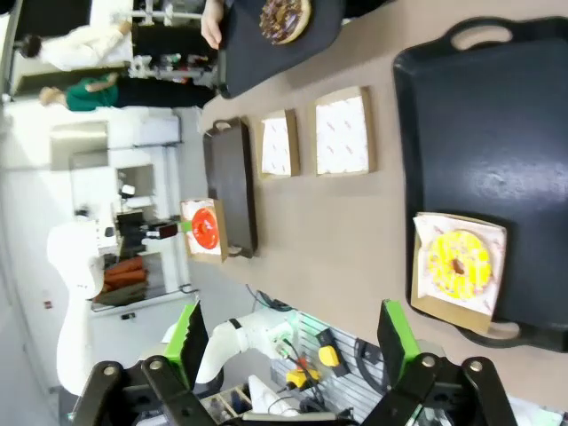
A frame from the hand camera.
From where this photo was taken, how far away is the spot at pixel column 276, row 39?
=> 442 millimeters
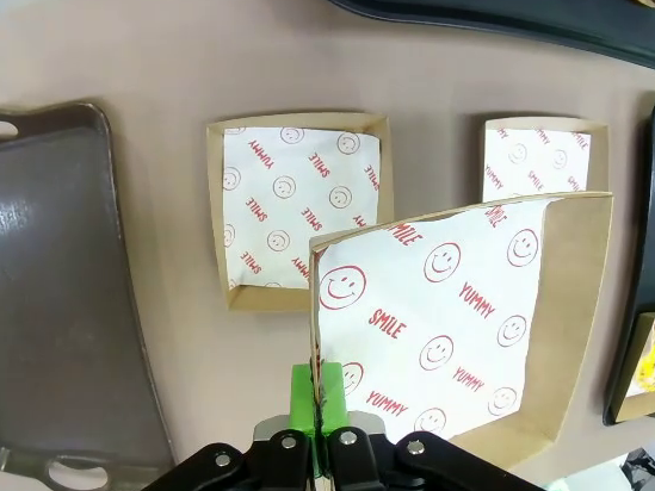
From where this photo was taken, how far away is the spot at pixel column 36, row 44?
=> 280 millimeters
